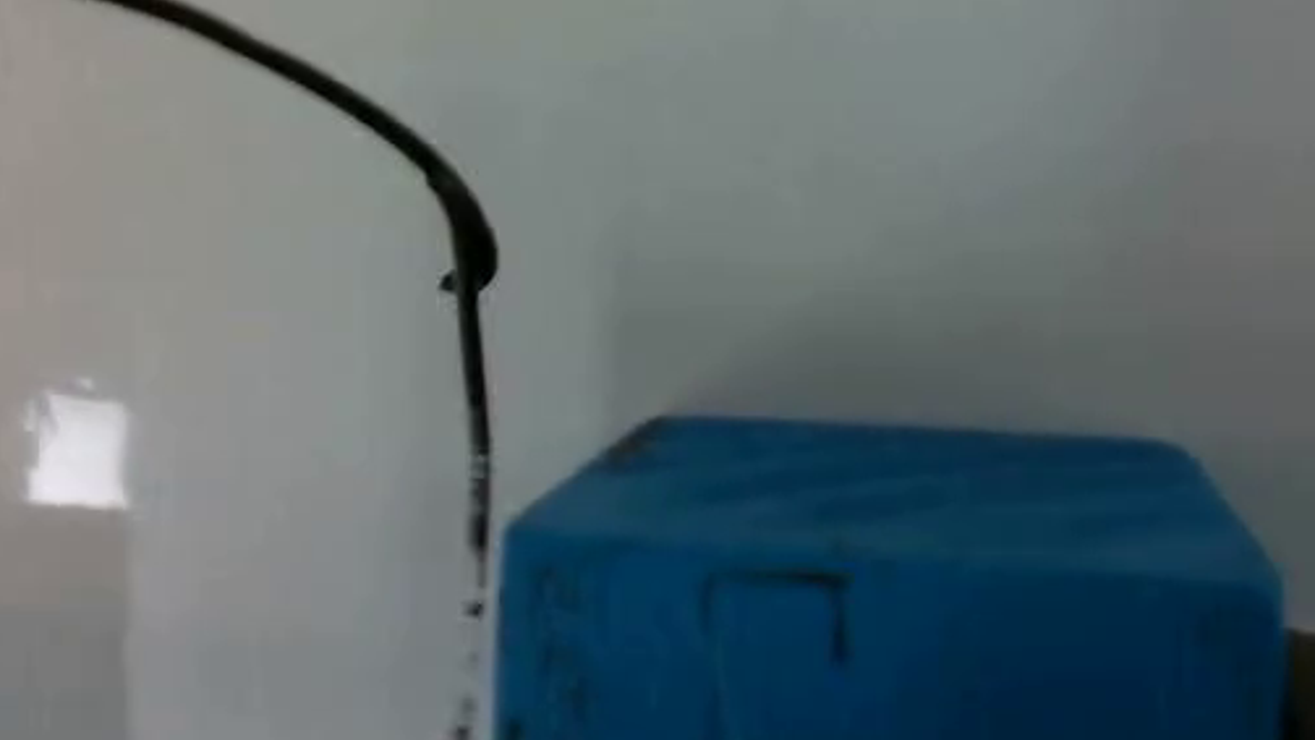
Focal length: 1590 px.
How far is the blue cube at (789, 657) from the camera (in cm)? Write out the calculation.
Physical span ~ 4.9 cm
Opposite edges: (498, 657), (1284, 657)
Apparent span = 1284 - 498 = 786 px
Depth = focal length * physical span / apparent span = 1590 * 4.9 / 786 = 9.9 cm
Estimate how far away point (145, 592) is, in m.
0.165
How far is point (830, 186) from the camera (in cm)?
14.9
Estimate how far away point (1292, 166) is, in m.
0.142
